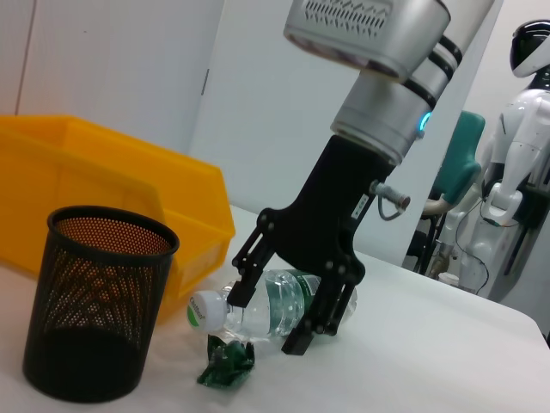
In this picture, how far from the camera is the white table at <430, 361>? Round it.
0.53 m
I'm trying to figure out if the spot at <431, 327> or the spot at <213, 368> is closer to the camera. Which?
the spot at <213, 368>
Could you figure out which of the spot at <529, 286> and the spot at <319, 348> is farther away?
the spot at <529, 286>
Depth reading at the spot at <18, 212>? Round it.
0.45 m
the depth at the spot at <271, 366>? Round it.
0.43 m
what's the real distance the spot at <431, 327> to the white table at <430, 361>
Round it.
0.09 m
